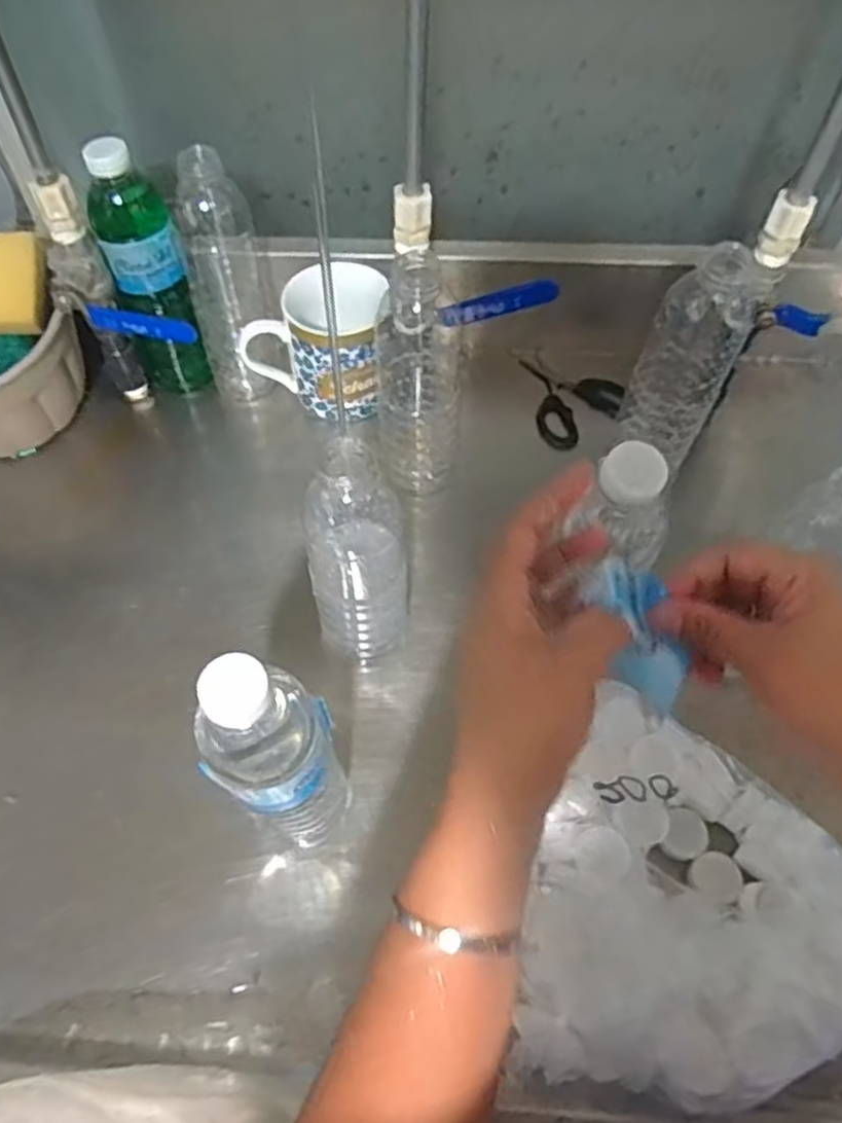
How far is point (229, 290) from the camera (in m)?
0.591
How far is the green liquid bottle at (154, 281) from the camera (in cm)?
62.6
